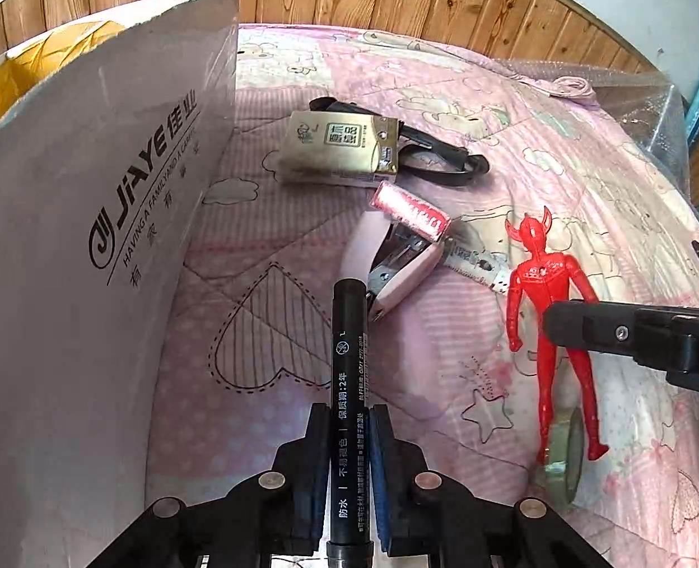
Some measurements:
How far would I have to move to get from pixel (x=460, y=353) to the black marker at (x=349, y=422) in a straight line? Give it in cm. 8.1cm
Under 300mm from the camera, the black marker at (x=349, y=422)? Yes
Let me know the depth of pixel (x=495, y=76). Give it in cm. 50.3cm
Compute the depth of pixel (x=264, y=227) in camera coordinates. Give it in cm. 19.2cm
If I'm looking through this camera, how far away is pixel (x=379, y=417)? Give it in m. 0.105m
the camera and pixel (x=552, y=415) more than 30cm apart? No
